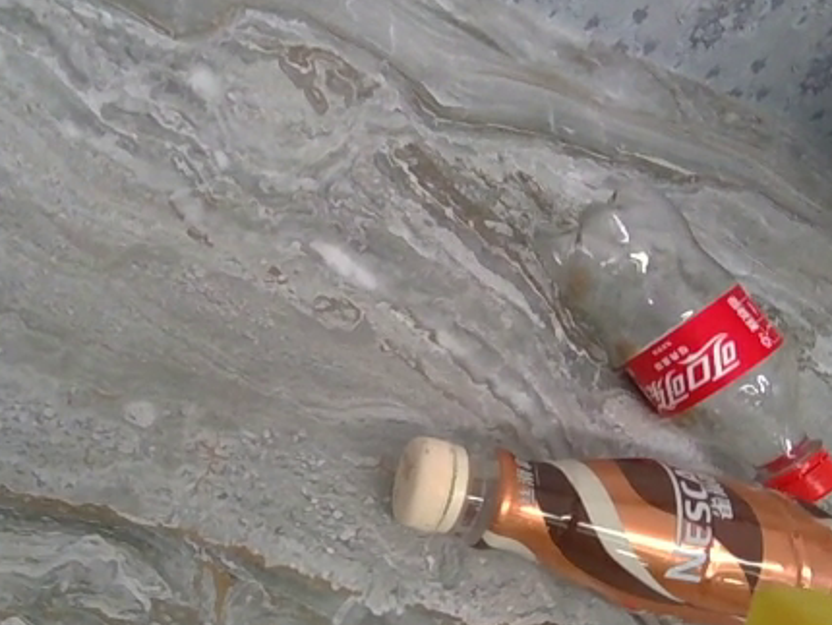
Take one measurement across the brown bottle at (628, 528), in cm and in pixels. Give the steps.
True span: about 5.2 cm
Endpoints: (611, 601), (646, 458)
Span in pixels = sqrt((646 - 611)^2 + (601 - 458)^2) = 147 px
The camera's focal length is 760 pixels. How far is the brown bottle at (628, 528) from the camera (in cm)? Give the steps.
Distance = focal length * true span / span in pixels = 760 * 5.2 / 147 = 26.9 cm
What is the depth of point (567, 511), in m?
0.255
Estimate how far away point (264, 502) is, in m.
0.260
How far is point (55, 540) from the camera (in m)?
0.227
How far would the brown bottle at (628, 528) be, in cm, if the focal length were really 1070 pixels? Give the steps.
Distance = focal length * true span / span in pixels = 1070 * 5.2 / 147 = 37.9 cm
